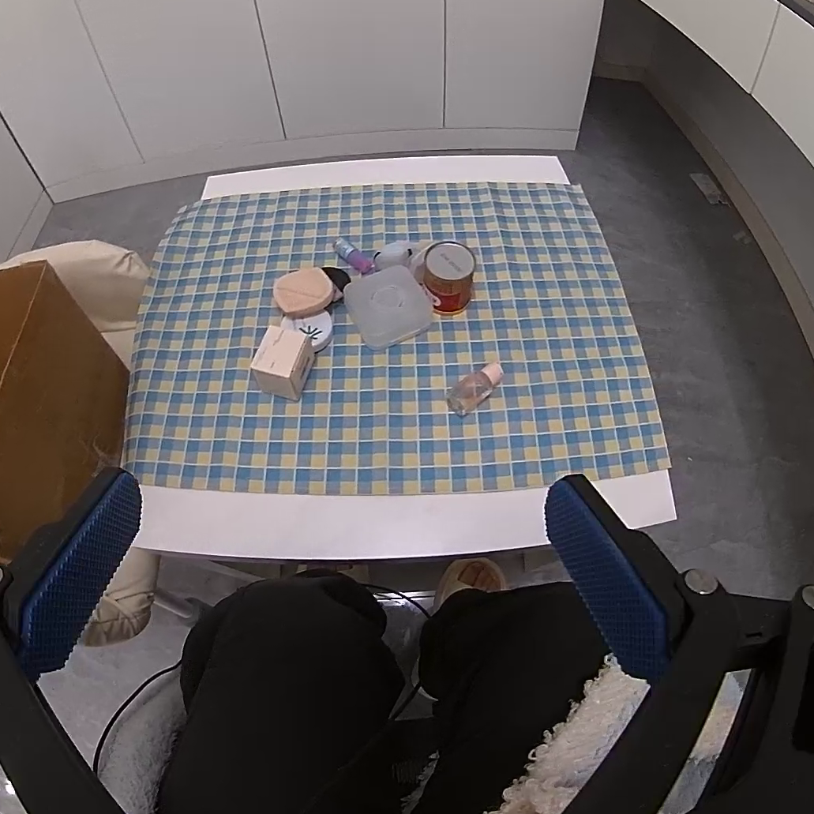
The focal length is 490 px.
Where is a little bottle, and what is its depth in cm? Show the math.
Position in the image: (474, 389)
Endpoints: (451, 410), (500, 365)
Apparent size = sqrt((500 - 451)**2 + (410 - 365)**2) = 67 px
Actual size ~ 6.7 cm
Distance from the camera = focal length * actual size / apparent size = 490 * 6.7 / 67 = 49.0 cm
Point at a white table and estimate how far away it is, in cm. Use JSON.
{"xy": [417, 521], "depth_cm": 42.4}
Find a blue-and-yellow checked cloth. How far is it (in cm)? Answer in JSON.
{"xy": [535, 407], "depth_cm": 46.9}
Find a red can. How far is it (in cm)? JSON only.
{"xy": [448, 280], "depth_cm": 49.1}
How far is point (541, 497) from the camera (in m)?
0.420
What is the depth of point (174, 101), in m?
1.219
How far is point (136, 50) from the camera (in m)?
1.061
